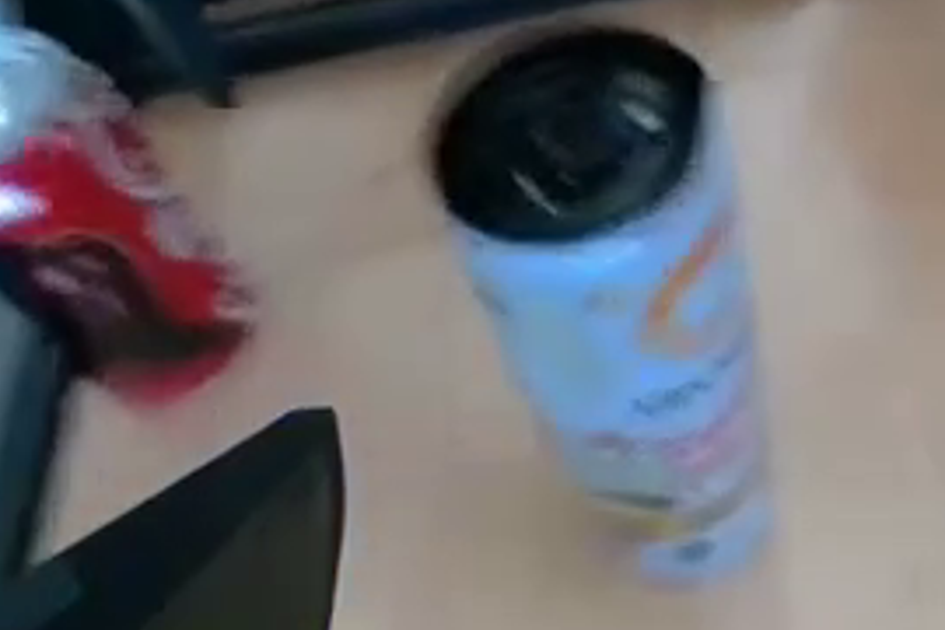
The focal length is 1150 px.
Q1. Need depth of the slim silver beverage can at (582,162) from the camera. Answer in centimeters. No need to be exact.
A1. 21

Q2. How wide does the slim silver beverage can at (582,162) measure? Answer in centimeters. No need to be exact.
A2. 5

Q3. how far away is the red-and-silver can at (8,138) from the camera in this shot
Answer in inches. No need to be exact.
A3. 12

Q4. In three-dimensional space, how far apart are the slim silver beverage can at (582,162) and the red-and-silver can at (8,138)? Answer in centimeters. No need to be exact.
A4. 18

